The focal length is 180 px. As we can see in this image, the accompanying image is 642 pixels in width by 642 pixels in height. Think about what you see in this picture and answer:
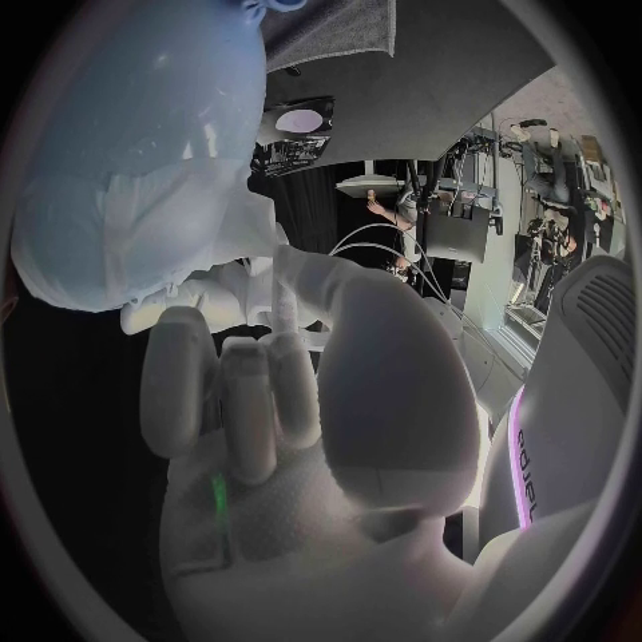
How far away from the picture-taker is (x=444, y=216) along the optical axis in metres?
0.99

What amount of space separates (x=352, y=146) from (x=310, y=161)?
12.9cm

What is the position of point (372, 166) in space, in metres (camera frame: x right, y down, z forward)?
(0.459, -0.998, 1.217)

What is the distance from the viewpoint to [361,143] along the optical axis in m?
0.36

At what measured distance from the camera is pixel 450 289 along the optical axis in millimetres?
2388

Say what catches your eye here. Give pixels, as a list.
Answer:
- thin whitish sheet mask (181, 221)

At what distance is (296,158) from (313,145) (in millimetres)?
82

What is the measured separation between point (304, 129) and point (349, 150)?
0.649 ft

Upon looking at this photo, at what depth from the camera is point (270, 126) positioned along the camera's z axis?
0.789 feet

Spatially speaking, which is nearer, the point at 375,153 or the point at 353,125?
the point at 353,125

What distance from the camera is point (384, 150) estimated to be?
0.39 m

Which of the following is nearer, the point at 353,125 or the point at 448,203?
the point at 353,125

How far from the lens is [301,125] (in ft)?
0.83

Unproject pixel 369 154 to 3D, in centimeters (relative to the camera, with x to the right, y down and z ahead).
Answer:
(15.8, -39.0, 43.0)

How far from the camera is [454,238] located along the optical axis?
99.5 cm

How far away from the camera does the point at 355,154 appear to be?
435mm

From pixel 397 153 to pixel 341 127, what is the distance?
0.22 m

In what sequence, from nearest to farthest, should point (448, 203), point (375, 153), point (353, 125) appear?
point (353, 125), point (375, 153), point (448, 203)
